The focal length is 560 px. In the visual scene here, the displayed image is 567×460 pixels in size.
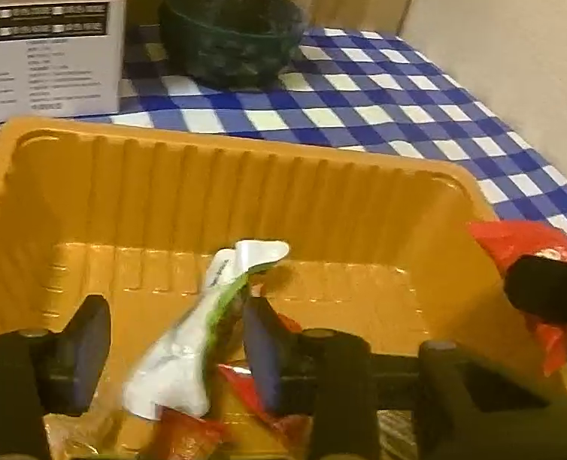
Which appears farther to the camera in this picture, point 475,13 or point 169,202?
point 475,13

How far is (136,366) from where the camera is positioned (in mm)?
247

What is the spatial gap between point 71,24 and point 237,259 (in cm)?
19.0

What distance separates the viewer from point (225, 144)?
11.50 inches

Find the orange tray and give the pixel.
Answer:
(73, 177)

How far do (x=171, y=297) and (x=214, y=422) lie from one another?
0.082 metres

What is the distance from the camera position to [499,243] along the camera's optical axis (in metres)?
0.205

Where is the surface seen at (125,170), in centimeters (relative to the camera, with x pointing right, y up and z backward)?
(-8.2, 3.1, -28.4)

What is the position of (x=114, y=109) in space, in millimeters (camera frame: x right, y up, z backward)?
(-123, 88, -392)

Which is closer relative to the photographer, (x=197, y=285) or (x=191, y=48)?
(x=197, y=285)

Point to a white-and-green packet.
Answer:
(195, 343)

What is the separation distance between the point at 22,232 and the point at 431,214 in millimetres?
232

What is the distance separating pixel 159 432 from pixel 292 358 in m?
0.144

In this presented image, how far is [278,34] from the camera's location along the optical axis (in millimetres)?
432

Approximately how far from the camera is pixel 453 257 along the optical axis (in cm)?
31.8

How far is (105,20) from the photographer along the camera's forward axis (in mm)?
339

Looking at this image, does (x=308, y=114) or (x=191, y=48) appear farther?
(x=308, y=114)

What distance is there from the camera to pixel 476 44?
1.917ft

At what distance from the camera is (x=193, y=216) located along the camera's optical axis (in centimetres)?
30.7
